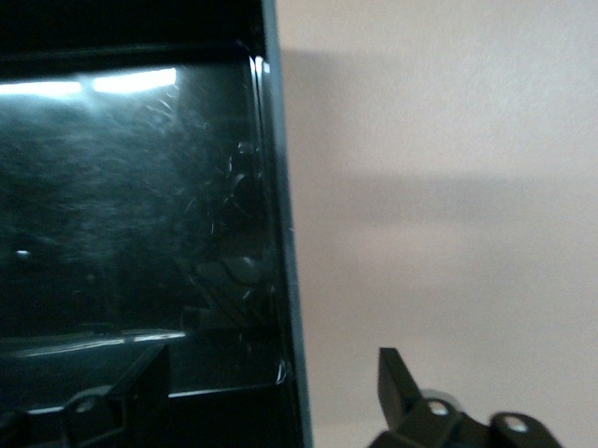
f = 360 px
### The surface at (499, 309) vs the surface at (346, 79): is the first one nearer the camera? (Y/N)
N.

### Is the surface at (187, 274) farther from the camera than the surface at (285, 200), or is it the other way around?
The surface at (187, 274).

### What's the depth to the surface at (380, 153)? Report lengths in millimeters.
217 millimetres.

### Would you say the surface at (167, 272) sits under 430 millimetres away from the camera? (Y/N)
Y.

